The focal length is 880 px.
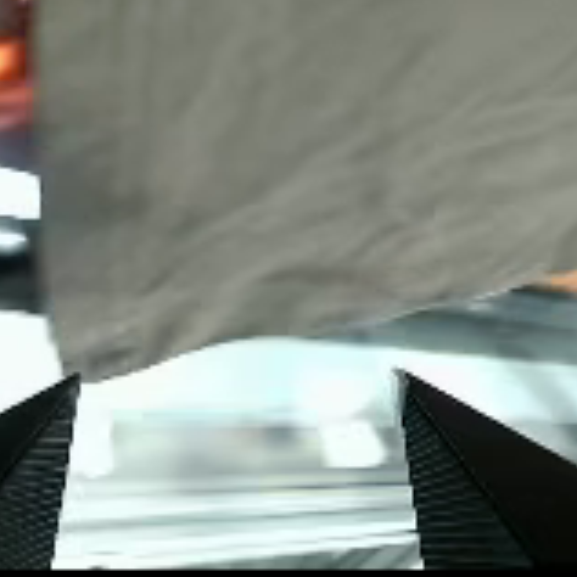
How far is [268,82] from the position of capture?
19.1 cm

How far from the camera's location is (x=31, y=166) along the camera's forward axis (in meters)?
0.185

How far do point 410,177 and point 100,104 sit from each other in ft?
0.297

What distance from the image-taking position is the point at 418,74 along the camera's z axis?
20.5cm

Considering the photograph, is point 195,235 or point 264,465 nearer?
point 195,235

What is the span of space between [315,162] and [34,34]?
7.9 centimetres

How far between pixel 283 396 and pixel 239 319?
2.15 inches

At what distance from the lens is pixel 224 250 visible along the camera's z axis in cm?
23.0

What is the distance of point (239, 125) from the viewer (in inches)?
7.79

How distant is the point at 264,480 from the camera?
34.9 cm

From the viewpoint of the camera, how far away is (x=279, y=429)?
0.321 metres

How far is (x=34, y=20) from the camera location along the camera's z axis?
0.159 metres

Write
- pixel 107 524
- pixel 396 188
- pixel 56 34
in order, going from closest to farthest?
1. pixel 56 34
2. pixel 396 188
3. pixel 107 524

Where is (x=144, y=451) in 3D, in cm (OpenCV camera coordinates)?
(-4.9, 5.6, 29.8)

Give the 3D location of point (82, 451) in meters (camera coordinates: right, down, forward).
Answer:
(-0.067, 0.053, 0.284)

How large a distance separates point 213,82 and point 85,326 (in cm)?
8.3

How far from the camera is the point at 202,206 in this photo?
21.4 cm

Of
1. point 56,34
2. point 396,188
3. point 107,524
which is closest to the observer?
point 56,34

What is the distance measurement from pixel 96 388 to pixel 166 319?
35mm

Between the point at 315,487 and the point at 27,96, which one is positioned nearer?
the point at 27,96

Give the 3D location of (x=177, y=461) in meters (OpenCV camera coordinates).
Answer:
(-0.040, 0.062, 0.312)

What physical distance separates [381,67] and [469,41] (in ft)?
0.071
